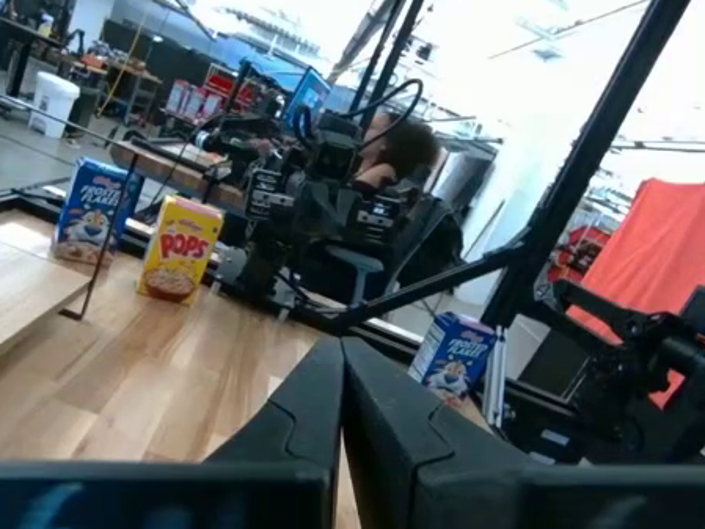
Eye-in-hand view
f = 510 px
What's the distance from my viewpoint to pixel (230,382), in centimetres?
51.2 centimetres

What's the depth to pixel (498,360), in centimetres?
79.4 centimetres

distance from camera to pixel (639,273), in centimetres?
329.2 centimetres

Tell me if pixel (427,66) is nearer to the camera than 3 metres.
no

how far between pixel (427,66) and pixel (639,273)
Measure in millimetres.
2752 millimetres

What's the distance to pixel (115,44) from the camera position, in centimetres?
466.8 centimetres

